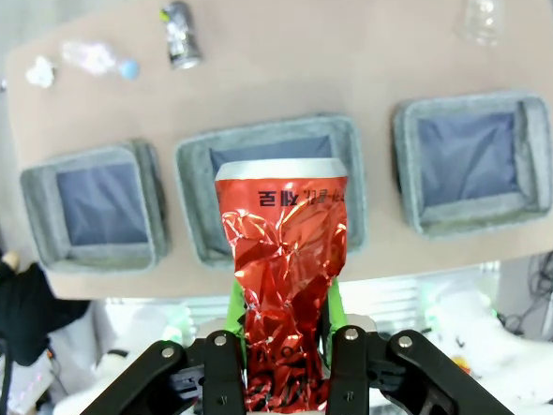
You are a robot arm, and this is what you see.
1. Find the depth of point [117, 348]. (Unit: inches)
27.1 inches
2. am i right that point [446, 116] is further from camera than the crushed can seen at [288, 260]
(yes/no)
Yes
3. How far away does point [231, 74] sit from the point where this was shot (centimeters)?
55.2 centimeters
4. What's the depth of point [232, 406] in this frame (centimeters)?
7.9 centimeters
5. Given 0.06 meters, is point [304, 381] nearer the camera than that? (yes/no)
No
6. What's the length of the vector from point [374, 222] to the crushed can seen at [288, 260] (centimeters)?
52.6 centimeters
